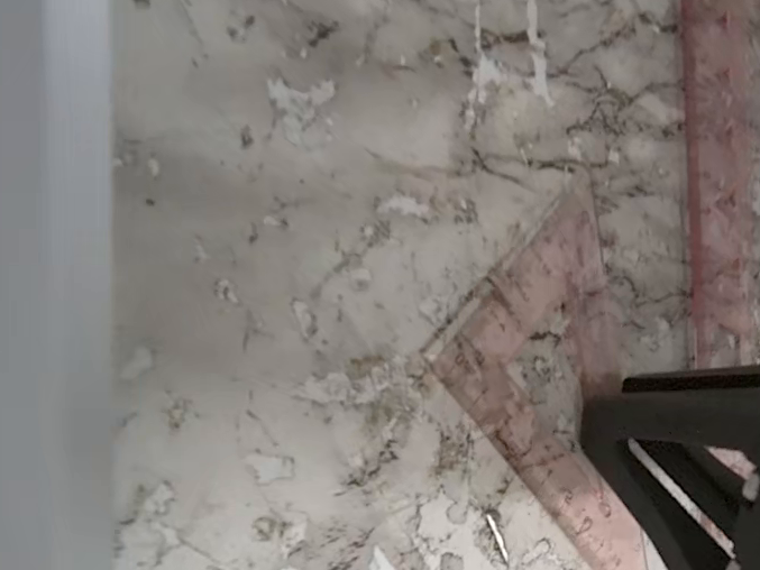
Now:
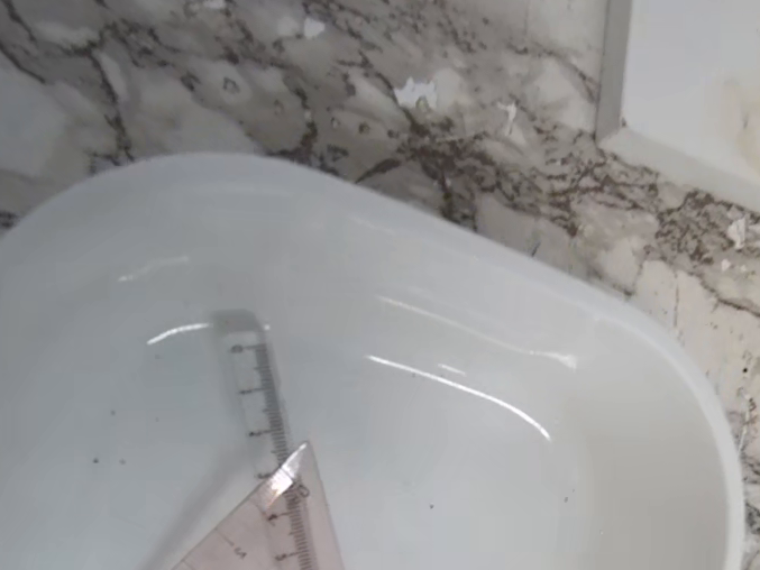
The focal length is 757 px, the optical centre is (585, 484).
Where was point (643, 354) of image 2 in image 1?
out of view
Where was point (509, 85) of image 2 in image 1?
out of view
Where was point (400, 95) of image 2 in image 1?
out of view
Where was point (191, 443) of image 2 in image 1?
out of view
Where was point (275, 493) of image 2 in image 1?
out of view
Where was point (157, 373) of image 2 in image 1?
out of view
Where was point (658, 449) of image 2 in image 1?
out of view
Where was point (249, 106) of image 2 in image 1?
out of view
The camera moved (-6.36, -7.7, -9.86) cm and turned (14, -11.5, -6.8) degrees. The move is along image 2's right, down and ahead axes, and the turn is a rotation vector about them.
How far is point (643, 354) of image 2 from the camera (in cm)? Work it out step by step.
Same point in image 1: out of view, so can't triangulate
Depth ≈ 18.4 cm
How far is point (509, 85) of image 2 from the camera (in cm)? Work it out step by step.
Same point in image 1: out of view, so can't triangulate
Depth ≈ 23.2 cm
